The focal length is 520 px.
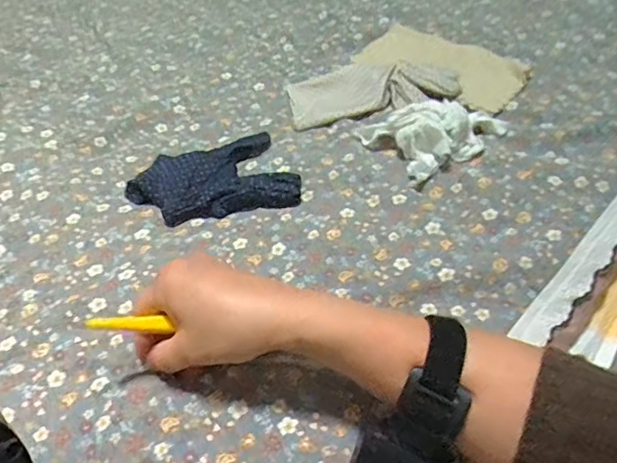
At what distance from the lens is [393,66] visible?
56.8 centimetres

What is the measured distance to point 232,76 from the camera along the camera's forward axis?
0.649 metres

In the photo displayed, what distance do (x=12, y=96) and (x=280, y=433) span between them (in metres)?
0.561

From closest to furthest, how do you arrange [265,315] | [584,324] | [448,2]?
[265,315] → [584,324] → [448,2]

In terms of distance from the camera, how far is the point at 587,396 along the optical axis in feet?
0.884

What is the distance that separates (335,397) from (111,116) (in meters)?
0.426

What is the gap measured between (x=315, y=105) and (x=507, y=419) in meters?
0.398

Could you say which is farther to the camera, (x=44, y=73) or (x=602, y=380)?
(x=44, y=73)

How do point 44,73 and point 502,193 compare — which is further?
point 44,73

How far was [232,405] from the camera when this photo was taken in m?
0.360

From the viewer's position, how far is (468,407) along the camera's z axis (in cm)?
28.7

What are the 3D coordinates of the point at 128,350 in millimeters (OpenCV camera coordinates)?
(-136, 90, 394)

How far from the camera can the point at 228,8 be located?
0.774 meters

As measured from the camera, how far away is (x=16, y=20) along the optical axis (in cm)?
82.9

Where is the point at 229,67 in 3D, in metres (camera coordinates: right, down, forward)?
(-0.099, -0.208, 0.659)

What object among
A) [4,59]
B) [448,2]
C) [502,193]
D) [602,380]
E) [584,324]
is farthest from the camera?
[4,59]

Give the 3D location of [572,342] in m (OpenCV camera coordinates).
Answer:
(0.208, 0.088, 0.412)

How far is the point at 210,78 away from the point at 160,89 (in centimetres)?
6.3

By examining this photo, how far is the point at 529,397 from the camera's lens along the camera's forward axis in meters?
0.274

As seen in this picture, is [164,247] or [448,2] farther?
[448,2]

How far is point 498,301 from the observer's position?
0.420 m

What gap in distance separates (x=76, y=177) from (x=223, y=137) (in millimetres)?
157

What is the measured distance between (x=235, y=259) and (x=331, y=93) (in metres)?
0.241
